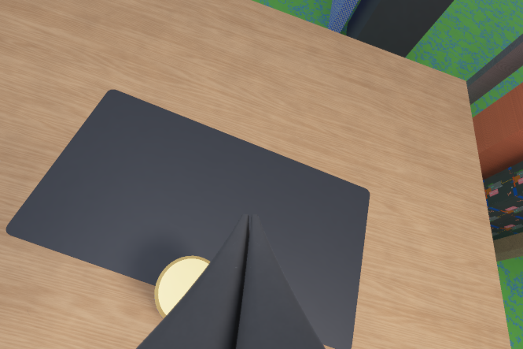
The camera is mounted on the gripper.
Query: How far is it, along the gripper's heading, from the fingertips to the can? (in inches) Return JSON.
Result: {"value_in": 4.9}
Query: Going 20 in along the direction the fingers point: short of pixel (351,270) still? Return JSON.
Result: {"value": false}
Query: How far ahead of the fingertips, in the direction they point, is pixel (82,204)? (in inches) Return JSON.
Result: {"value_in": 10.0}
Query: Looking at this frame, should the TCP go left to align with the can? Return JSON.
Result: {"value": true}
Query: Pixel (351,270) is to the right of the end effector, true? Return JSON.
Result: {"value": true}
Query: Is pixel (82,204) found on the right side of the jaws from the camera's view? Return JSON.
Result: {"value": false}
